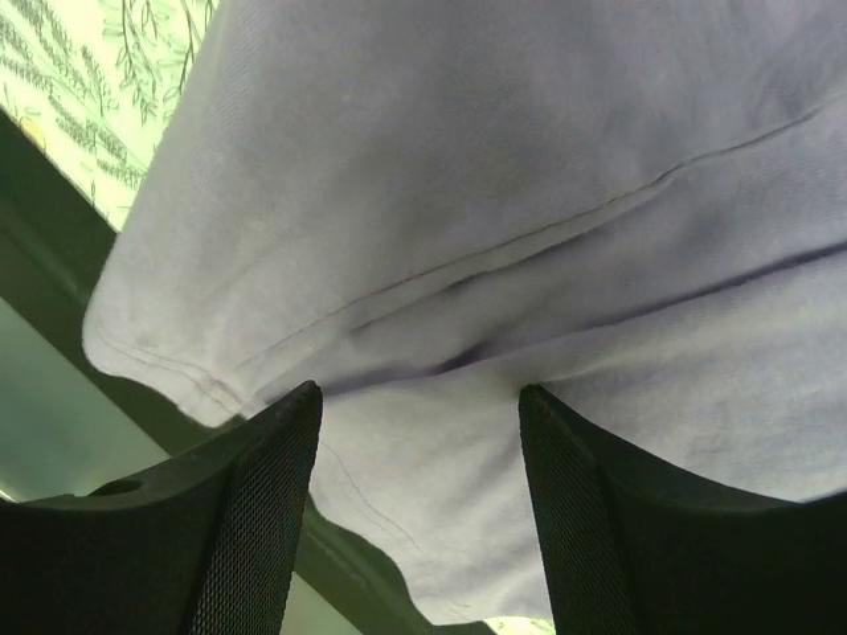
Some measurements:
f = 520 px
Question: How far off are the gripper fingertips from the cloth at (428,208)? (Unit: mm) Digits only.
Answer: 53

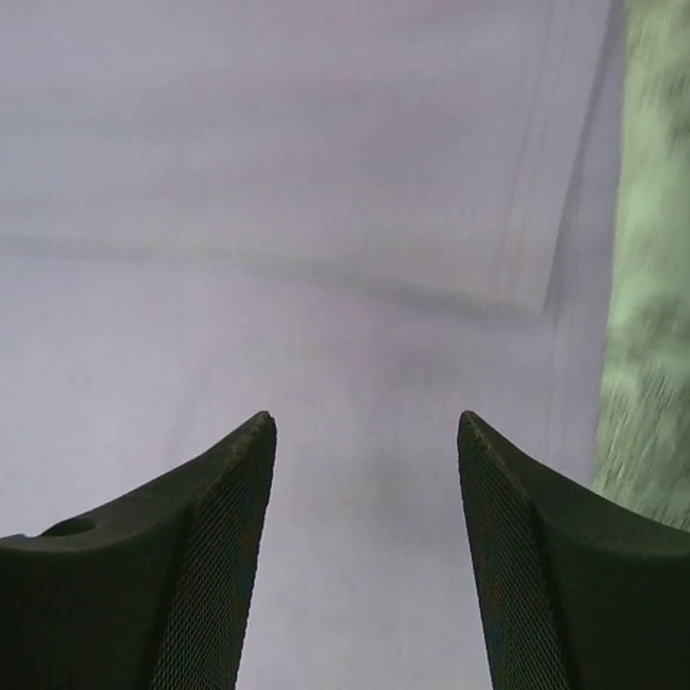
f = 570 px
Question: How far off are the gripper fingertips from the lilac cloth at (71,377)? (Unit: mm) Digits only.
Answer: 180

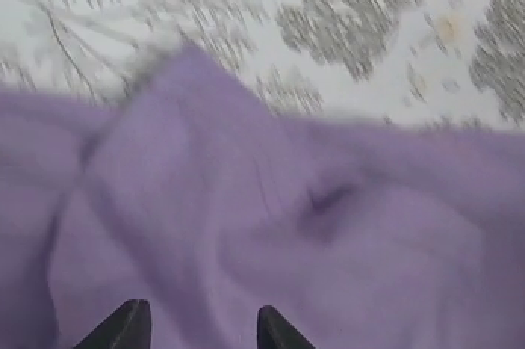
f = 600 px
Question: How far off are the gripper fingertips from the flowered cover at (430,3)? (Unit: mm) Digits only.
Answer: 180

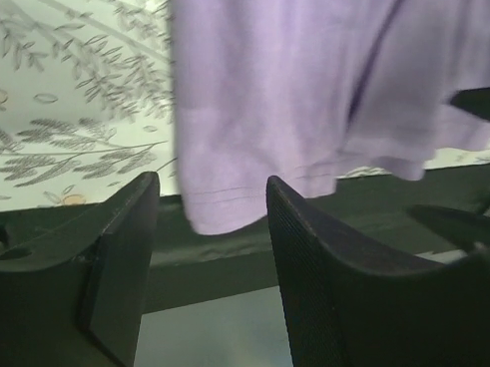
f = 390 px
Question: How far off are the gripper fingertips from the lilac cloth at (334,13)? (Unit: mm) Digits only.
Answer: 95

